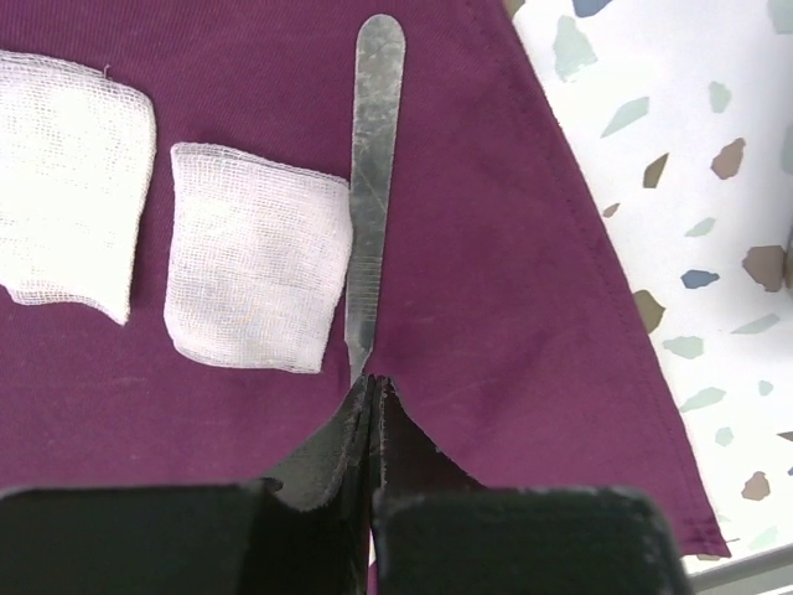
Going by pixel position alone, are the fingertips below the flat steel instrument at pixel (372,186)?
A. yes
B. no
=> A.
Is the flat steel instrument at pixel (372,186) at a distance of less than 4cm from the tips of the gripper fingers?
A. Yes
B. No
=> B.
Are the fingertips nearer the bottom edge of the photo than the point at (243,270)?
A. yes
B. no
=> A.
